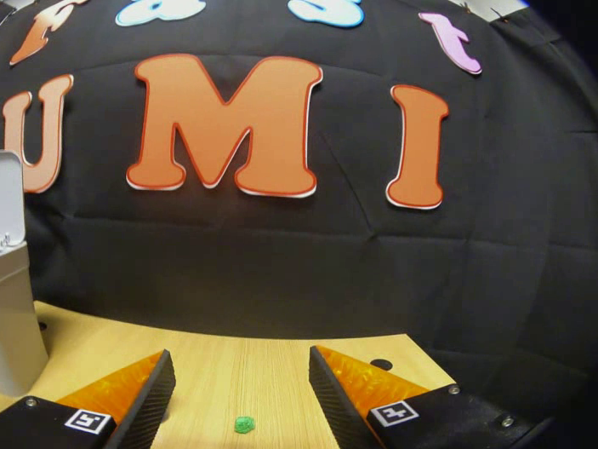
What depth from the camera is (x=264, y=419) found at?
0.36 m

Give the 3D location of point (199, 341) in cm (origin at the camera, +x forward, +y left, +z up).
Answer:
(56.9, 22.4, -32.0)

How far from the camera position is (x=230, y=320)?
1.978ft

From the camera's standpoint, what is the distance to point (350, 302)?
0.64m

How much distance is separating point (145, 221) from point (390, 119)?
59.9 centimetres

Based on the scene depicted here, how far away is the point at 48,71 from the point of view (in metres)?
0.35

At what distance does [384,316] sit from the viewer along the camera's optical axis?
67.8cm

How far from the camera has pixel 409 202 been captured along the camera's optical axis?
1.988ft

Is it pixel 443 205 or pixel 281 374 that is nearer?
pixel 281 374

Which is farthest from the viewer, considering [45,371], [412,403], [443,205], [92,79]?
[443,205]

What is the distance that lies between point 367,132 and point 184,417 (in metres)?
0.71

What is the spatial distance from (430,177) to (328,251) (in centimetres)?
32.3

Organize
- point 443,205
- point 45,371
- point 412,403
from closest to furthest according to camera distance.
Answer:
point 412,403 → point 45,371 → point 443,205

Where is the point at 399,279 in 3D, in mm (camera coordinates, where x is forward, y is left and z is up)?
(654, -262, -150)

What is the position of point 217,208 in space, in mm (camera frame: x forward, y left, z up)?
(534, 163, 38)

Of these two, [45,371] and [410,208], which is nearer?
[45,371]

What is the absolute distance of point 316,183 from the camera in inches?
21.82

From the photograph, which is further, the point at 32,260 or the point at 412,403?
the point at 32,260

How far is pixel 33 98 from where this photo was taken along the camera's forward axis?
344 millimetres

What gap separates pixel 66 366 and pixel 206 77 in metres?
0.74

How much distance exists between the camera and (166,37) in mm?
425

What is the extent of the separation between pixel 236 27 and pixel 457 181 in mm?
666

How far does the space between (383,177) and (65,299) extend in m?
0.86
